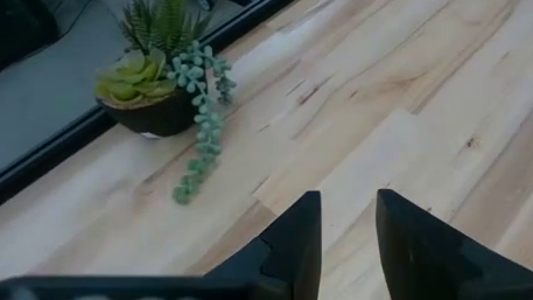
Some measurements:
Operator: Is the small potted plant near [153, 96] left or right of the robot hand?
(1) right
(2) left
Robot: (2)
Operator: How far ahead of the fingertips is the small potted plant near [153, 96], measured along the gripper's pointing direction?
(1) 135 millimetres
(2) 52 millimetres
(3) 217 millimetres
(4) 84 millimetres
Robot: (3)
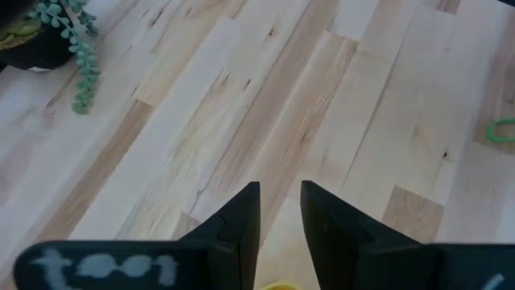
Operator: Is the small potted plant near [40, 39] left or right of the robot hand?
(1) left
(2) right
Robot: (1)
Operator: How far ahead of the fingertips is the small potted plant near [40, 39], measured along the gripper's pointing direction?
(1) 63 millimetres
(2) 115 millimetres
(3) 210 millimetres
(4) 384 millimetres
Robot: (3)
